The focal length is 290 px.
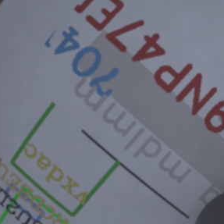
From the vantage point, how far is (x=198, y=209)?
13.1 cm

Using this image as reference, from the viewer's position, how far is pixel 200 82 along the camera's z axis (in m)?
0.124

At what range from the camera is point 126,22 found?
0.413 ft

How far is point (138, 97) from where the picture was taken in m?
0.129

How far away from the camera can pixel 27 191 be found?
5.63 inches

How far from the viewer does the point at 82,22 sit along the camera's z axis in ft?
0.423

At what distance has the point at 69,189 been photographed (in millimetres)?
139

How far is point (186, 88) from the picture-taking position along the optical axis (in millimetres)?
125

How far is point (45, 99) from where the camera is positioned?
13.6cm
